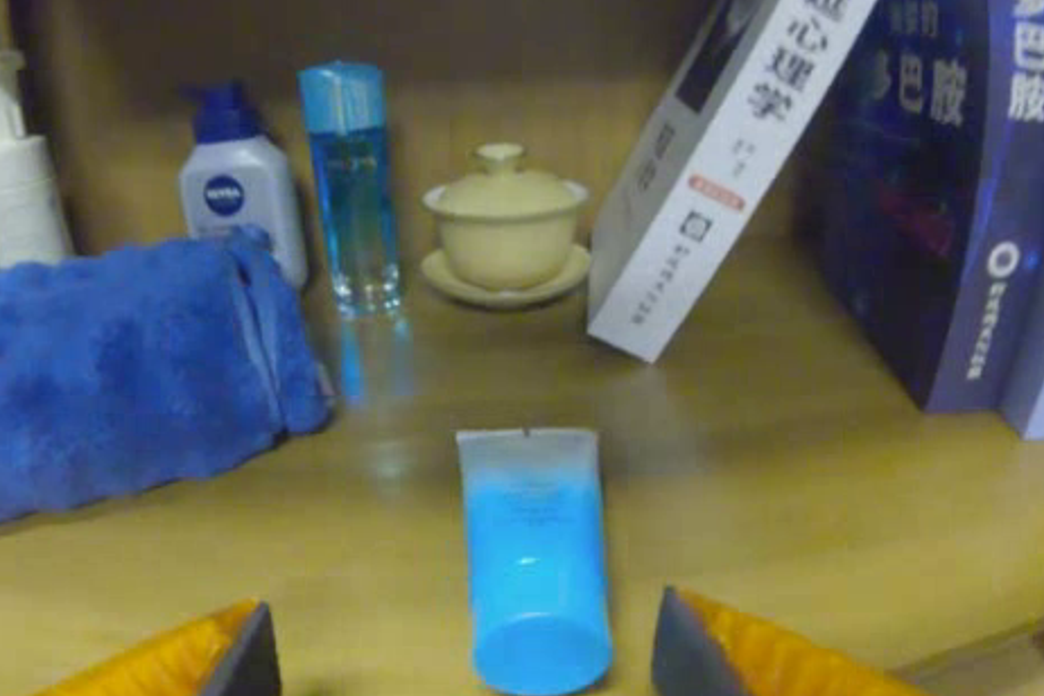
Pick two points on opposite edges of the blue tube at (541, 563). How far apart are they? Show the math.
True size: about 3.5 cm
Opposite edges: (467, 568), (607, 559)
Size in pixels = sqrt((607 - 467)^2 + (568 - 559)^2) = 140 px
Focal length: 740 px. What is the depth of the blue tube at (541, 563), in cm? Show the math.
Distance from the camera = focal length * true size / size in pixels = 740 * 3.5 / 140 = 18.5 cm
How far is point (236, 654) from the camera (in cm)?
12.3
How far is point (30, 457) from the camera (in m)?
0.216
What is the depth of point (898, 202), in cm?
29.0
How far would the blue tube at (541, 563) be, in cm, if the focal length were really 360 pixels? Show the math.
Distance from the camera = focal length * true size / size in pixels = 360 * 3.5 / 140 = 9.0 cm
